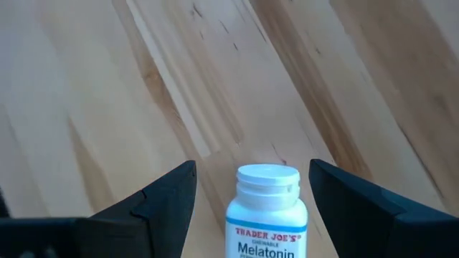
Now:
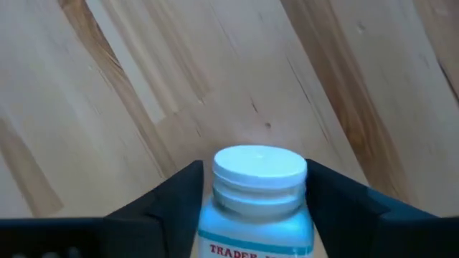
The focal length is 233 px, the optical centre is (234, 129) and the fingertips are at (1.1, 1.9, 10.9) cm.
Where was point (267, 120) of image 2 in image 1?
[283, 158]
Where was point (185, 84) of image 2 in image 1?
[227, 132]
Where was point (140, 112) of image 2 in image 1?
[193, 150]
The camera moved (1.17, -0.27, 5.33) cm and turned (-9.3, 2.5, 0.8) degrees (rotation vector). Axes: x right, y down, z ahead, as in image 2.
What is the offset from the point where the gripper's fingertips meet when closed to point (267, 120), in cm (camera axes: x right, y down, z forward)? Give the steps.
In image 1: (283, 158)
Lens distortion: small
Without the rotation = (283, 158) rotated by (9.3, -2.5, -0.8) degrees = (272, 119)
Parallax in x = 272 - 267 = 5 px, too small to triangulate
Estimated depth ~ 11.4 cm
Right of the camera = (x - centre x) * depth / focal length = (267 - 234) * 11.4 / 233 = 1.6 cm
Down from the camera = (y - centre y) * depth / focal length = (120 - 129) * 11.4 / 233 = -0.4 cm
From the fingertips = (right, down, depth) - fingertips = (1.6, -0.4, 11.4) - (1.1, 1.9, 10.9) = (0.5, -2.3, 0.5) cm
Is that point where the fingertips would close? no
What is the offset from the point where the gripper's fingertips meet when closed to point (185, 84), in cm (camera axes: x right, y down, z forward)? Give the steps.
In image 1: (227, 132)
Lens distortion: small
Without the rotation = (227, 132) rotated by (9.3, -2.5, -0.8) degrees = (216, 94)
Parallax in x = 216 - 185 = 31 px
Pixels from centre = 216 - 234 = -18 px
Depth = (focal length * move right - pixels from centre * move ahead) / parallax = (233 * 1.17 - (-18) * 5.33) / 31 = (272.61 - (-95.94)) / 31 = 368.55 / 31 = 11.9 cm
Right of the camera = (x - centre x) * depth / focal length = (185 - 234) * 11.9 / 233 = -2.5 cm
Down from the camera = (y - centre y) * depth / focal length = (84 - 129) * 11.9 / 233 = -2.3 cm
From the fingertips = (right, down, depth) - fingertips = (-2.5, -2.3, 11.9) - (1.1, 1.9, 10.9) = (-3.6, -4.2, 1.0) cm
Is that point where the fingertips would close? no
